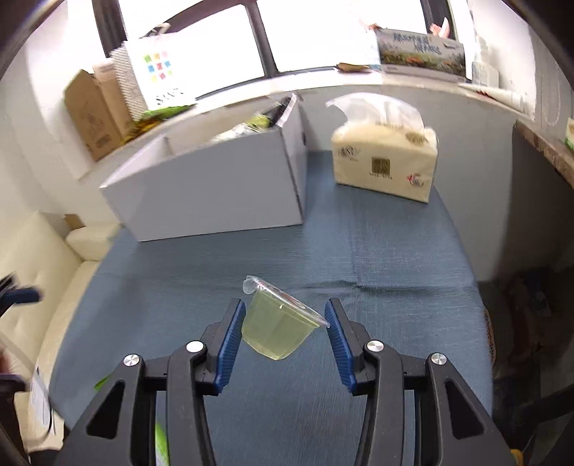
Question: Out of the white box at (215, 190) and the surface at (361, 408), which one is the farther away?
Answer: white box at (215, 190)

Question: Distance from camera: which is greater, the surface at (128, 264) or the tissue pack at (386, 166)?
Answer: surface at (128, 264)

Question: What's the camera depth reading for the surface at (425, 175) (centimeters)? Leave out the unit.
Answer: 20.8

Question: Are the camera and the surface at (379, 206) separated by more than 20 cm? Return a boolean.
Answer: true

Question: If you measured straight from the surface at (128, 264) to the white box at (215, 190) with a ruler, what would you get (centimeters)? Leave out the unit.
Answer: 20.8

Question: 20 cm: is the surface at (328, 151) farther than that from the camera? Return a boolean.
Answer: true

